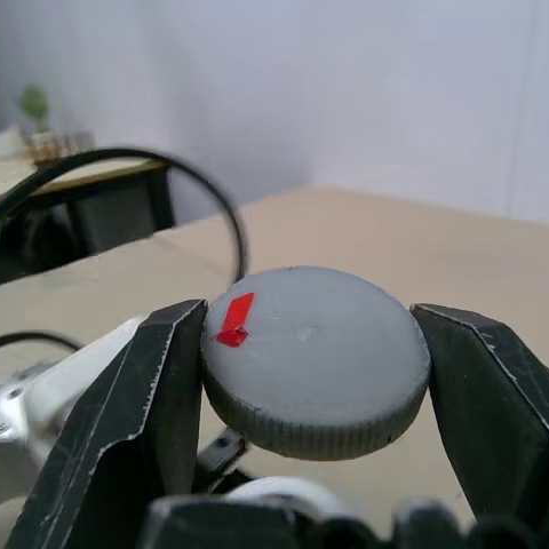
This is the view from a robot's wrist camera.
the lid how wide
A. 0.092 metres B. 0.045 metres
B. 0.045 metres

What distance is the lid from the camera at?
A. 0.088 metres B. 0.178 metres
A. 0.088 metres

